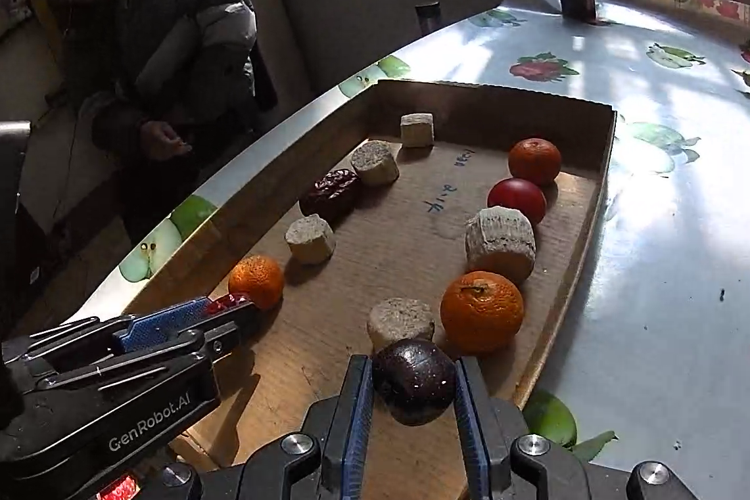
In a depth image where larger numbers mean farther from the camera, which would have the larger value, the dark plum or the pale chunk?
The pale chunk

Should the photographer's focus distance for the dark plum be set nearer or farther compared with that for the pale chunk?
Nearer

